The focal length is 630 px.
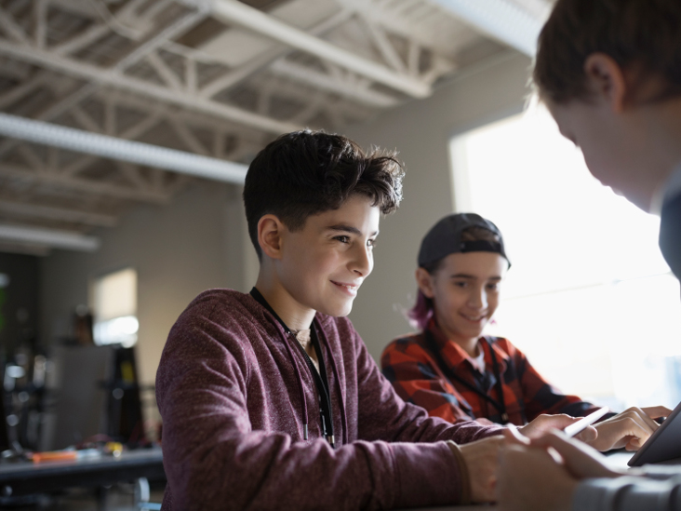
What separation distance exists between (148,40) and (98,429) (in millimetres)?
2674

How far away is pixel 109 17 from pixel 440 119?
2.81 metres

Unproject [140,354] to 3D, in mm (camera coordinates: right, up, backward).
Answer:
(-2749, -1352, -8635)

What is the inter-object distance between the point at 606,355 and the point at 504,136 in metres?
1.91

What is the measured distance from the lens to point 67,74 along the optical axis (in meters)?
5.65

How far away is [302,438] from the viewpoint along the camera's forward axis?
3.61 feet

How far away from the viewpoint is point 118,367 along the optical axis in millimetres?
4660

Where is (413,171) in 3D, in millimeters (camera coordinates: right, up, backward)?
(653, 749, -5602)

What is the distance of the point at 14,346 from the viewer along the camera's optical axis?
10.3 meters

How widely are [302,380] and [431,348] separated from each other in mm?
688

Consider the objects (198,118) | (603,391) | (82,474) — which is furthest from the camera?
(198,118)

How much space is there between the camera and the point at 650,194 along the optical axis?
65 cm

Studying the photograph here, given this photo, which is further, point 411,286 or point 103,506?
point 411,286

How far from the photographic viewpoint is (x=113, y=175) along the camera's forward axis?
27.5ft

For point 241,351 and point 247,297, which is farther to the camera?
point 247,297

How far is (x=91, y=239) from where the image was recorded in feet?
31.9

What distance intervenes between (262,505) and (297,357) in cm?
45

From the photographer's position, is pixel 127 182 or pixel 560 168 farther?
pixel 127 182

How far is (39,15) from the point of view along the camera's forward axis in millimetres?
4416

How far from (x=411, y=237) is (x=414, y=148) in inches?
34.6

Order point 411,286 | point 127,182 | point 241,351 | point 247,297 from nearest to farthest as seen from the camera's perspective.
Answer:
point 241,351 < point 247,297 < point 411,286 < point 127,182

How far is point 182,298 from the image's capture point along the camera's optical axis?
26.3 ft

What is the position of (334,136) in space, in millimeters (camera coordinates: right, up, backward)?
(-12, 236, -1243)
